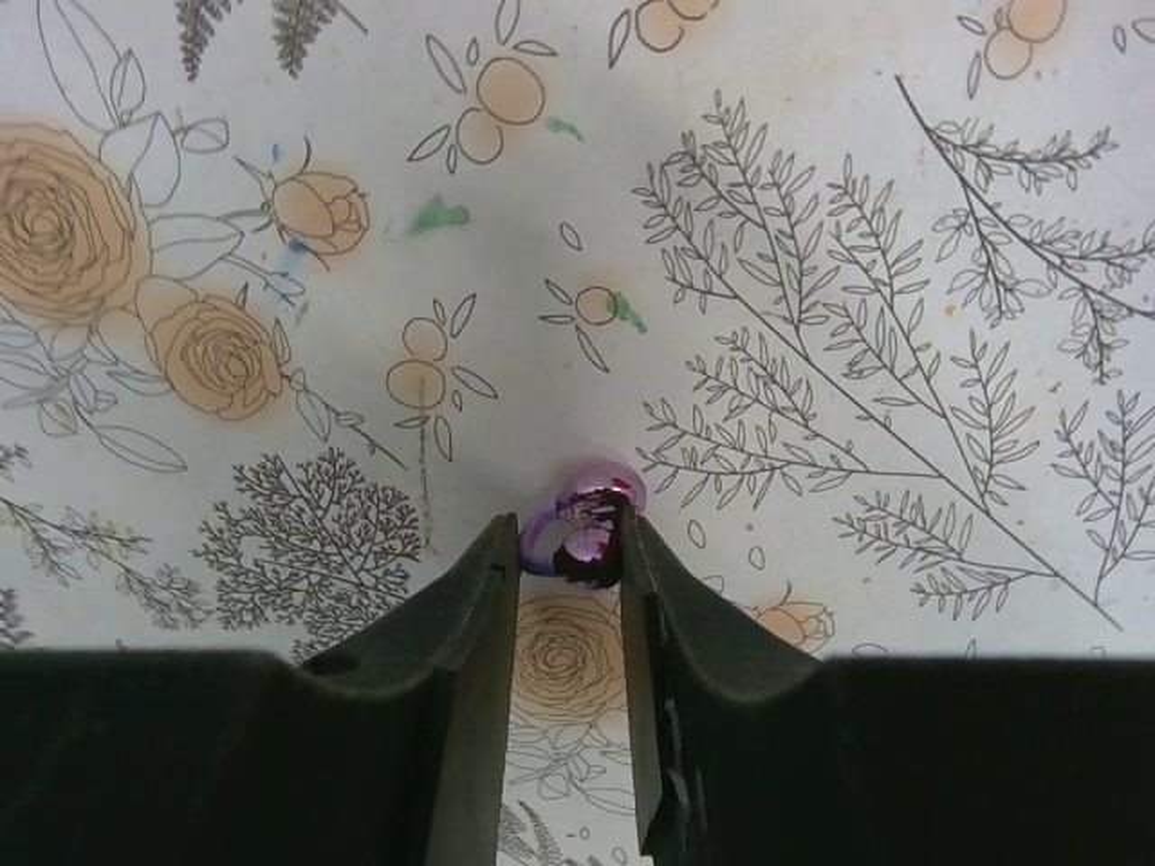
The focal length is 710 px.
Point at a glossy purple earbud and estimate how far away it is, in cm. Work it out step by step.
Location: (596, 495)
Edge pixels: (533, 572), (631, 469)
Span in the image = sqrt((631 - 533)^2 + (572 - 469)^2) = 142 px
True span ≈ 3.2 cm
Depth = focal length * true span / span in the image = 710 * 3.2 / 142 = 16.0 cm
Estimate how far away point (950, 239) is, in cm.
13.8
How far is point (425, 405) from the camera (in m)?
0.15
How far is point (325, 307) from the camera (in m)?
0.15
